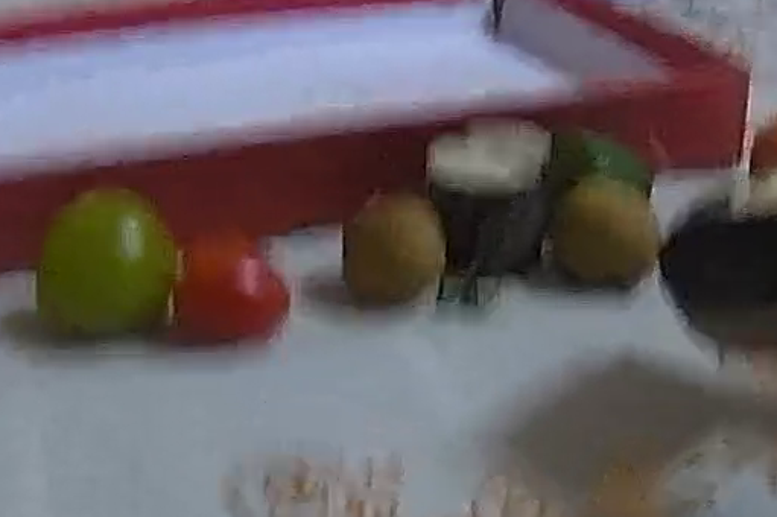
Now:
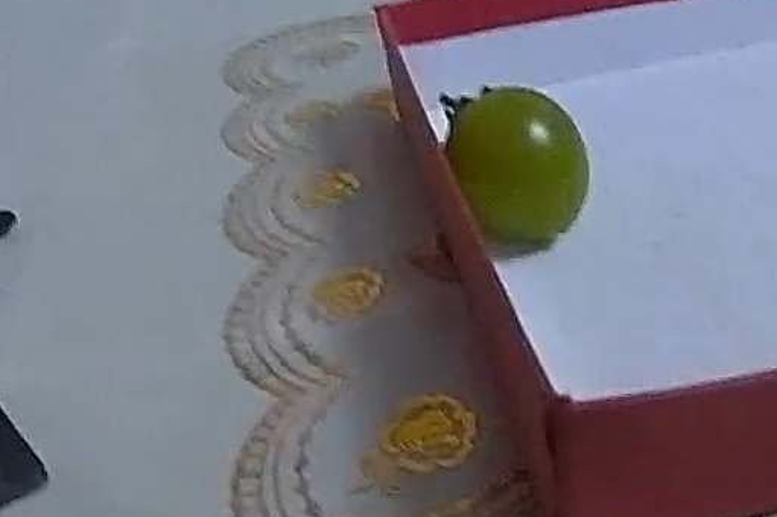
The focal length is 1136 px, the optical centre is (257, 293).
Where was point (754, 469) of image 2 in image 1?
out of view
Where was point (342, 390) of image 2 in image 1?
out of view
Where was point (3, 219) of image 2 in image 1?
out of view
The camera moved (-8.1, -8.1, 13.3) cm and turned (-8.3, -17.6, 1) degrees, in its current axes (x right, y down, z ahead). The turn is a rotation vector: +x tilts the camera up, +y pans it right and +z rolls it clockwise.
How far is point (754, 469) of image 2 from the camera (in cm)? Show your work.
Match in image 1: out of view, so can't triangulate
Estimated depth ~ 16.9 cm
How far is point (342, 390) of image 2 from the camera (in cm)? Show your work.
Match in image 1: out of view, so can't triangulate
Estimated depth ~ 23.3 cm
